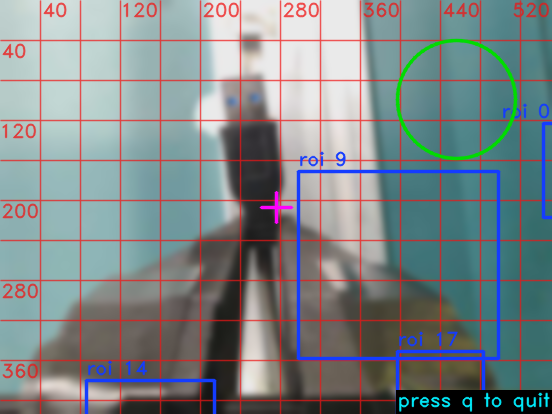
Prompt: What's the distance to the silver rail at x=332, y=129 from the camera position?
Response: The camera is 215 mm from the silver rail at x=332, y=129.

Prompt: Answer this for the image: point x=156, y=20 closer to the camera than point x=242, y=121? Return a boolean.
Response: false

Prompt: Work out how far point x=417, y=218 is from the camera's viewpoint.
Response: Its depth is about 239 mm.

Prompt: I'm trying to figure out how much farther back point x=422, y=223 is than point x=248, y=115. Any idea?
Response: Roughly 82 mm farther from the camera.

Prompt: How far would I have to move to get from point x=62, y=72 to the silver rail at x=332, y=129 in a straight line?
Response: Around 116 mm.

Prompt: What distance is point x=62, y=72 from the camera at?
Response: Approximately 235 mm.

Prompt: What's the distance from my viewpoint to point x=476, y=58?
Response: Roughly 246 mm.

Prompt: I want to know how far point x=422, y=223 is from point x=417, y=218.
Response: I get 3 mm.

